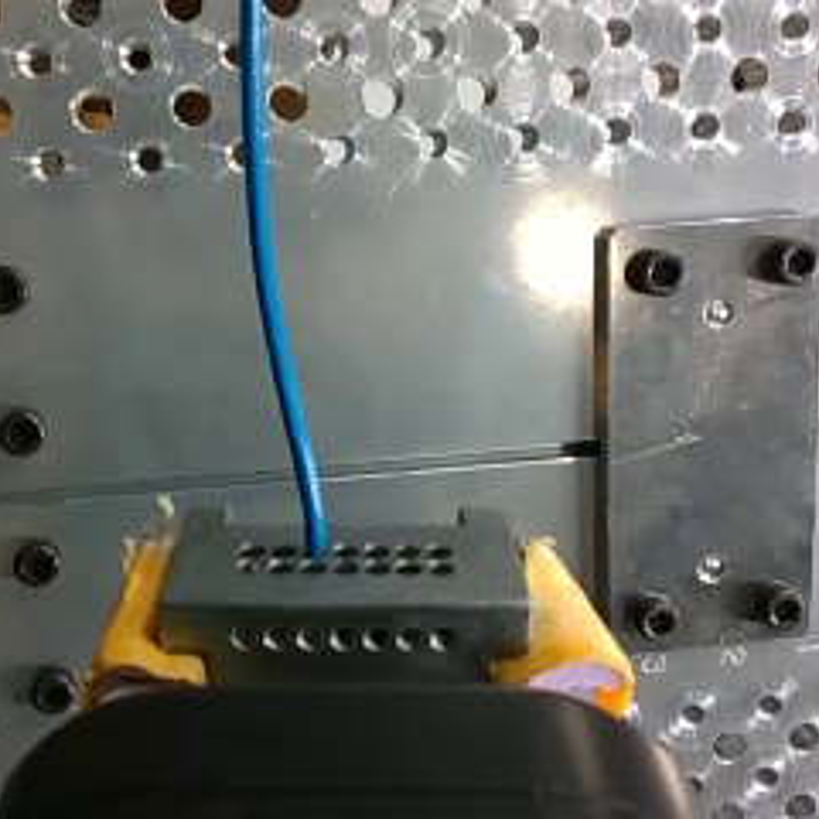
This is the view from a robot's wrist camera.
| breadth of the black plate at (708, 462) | 5.2 centimetres |
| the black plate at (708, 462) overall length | 9.9 centimetres |
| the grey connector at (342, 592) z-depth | 11.3 centimetres |
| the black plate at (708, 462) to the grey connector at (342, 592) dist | 15.2 centimetres |
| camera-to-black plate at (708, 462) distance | 23.7 centimetres |
